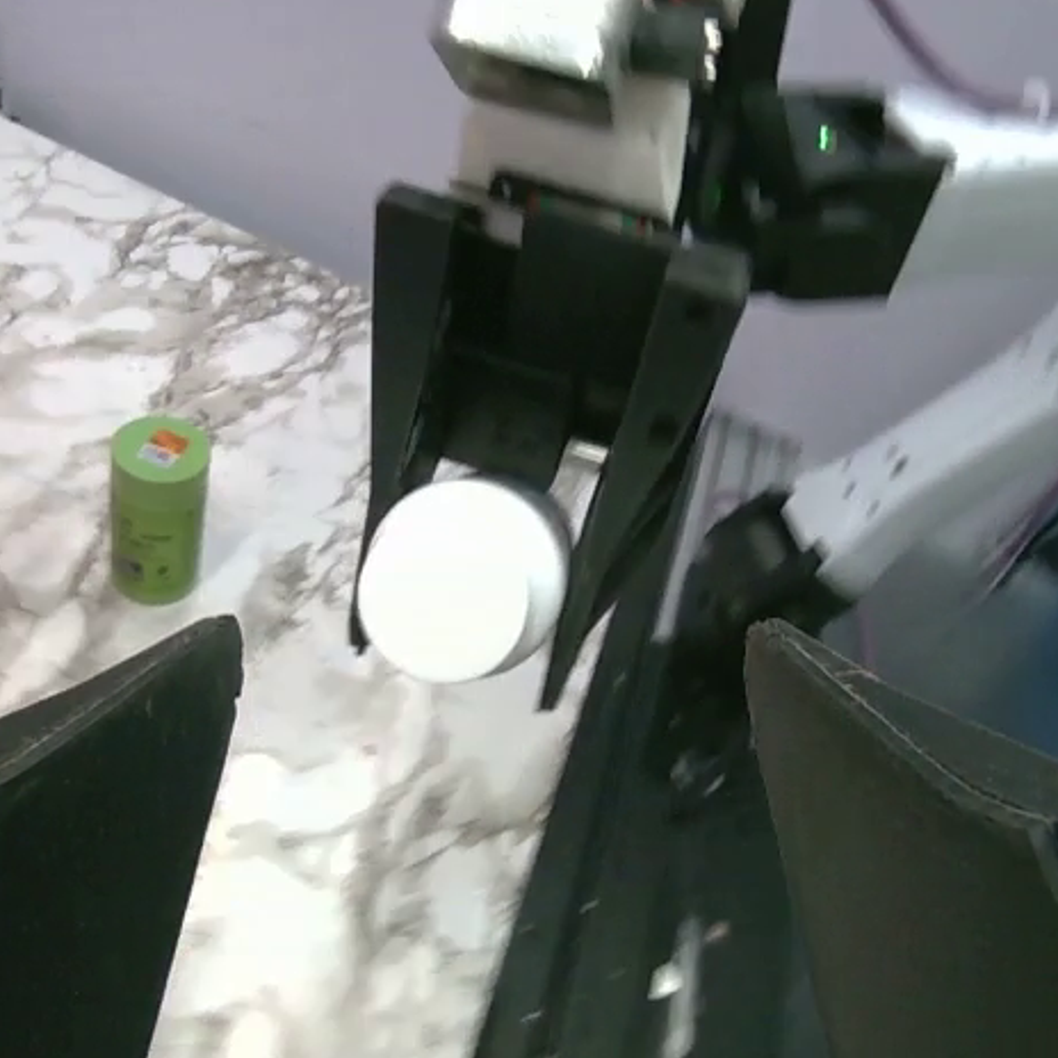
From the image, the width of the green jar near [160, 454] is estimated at 47 mm.
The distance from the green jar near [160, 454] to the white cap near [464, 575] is 322 mm.
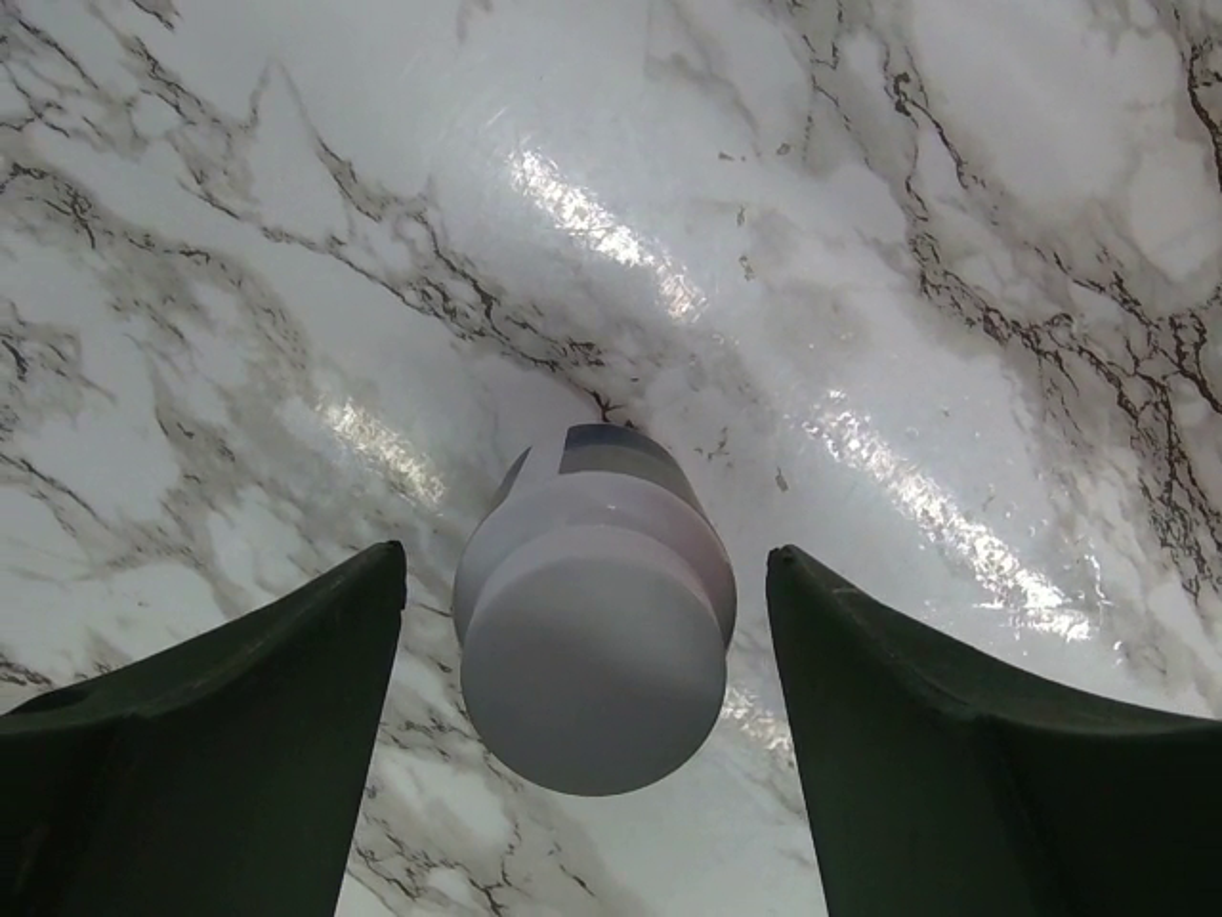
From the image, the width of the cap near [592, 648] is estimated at 37 mm.
